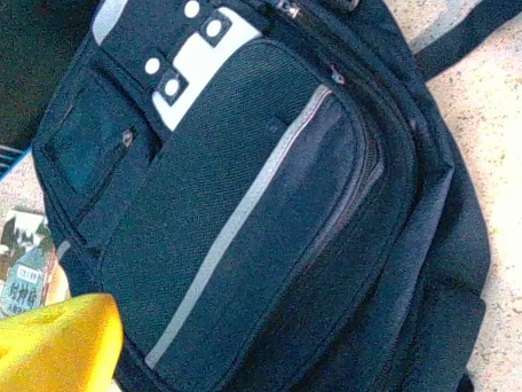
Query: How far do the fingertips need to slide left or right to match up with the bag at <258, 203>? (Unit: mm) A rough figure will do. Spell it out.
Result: Left by thirty-nine millimetres.
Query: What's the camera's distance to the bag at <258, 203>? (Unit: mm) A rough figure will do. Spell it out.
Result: Two hundred eighty-one millimetres.
